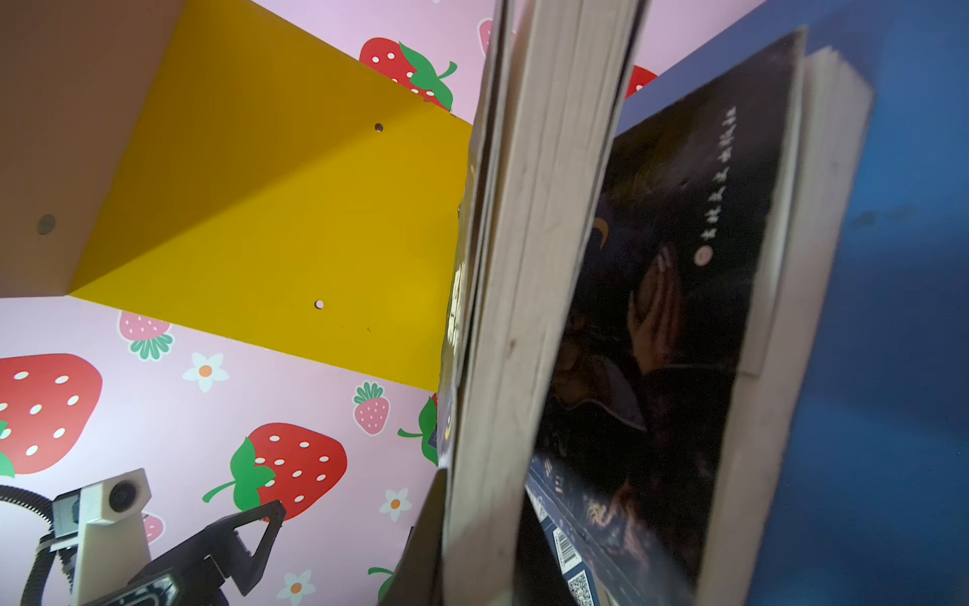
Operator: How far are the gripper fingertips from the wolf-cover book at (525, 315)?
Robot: roughly 6.1 centimetres
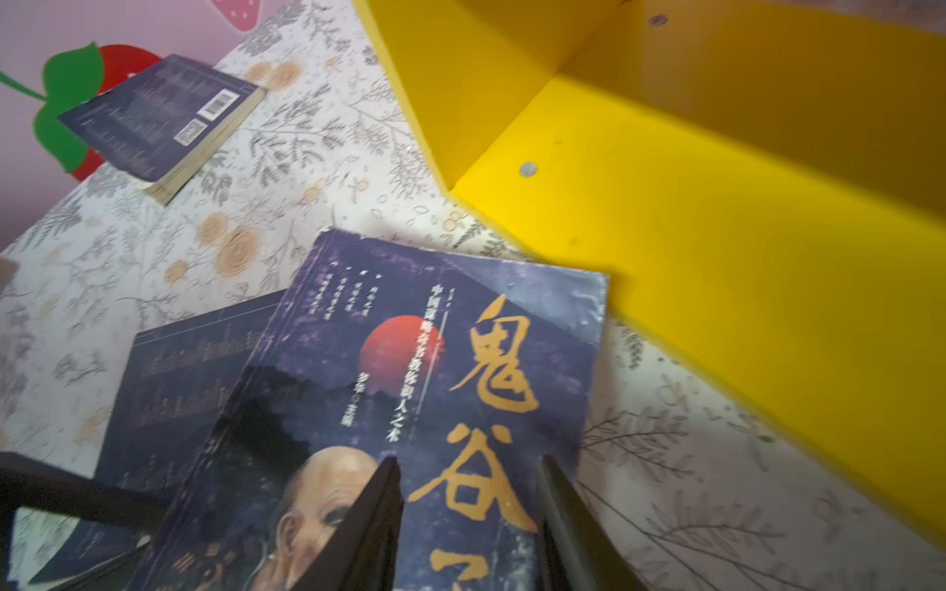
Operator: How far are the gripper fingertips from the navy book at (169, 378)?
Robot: roughly 21.5 centimetres
